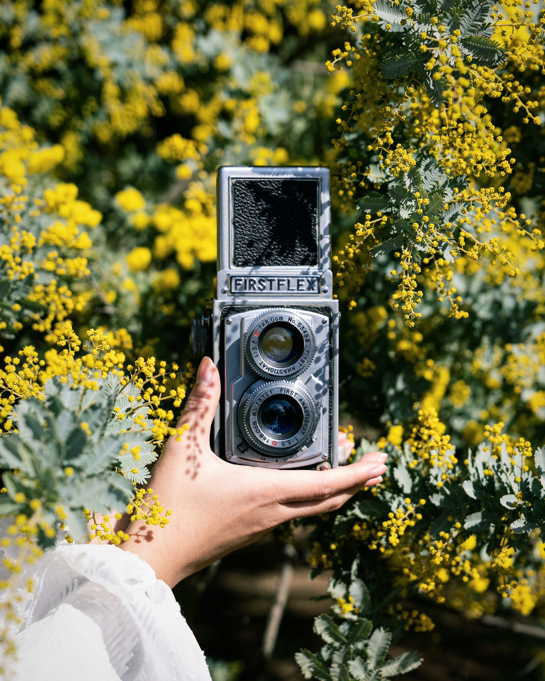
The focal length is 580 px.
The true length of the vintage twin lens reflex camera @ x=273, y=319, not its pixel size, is 7 inches.
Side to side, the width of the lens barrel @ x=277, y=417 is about 2 inches.
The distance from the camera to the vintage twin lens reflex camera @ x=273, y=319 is 13 inches.
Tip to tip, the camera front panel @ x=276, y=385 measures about 4 inches.
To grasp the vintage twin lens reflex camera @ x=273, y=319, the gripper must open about 3 inches.
